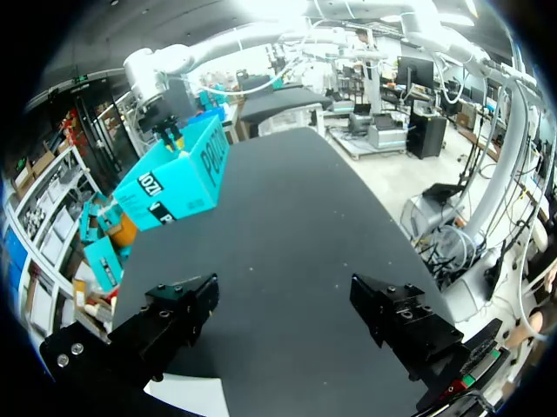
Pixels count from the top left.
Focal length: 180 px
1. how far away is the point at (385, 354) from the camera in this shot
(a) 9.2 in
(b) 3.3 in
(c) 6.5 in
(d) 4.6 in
c
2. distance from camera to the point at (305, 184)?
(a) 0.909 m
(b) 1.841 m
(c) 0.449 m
c
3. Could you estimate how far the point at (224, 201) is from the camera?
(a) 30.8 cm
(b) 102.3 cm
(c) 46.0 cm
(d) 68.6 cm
c
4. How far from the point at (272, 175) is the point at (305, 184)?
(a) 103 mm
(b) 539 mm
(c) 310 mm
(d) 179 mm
a
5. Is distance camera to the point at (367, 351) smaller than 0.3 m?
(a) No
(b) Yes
b
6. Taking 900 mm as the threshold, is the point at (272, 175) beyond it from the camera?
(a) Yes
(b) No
b
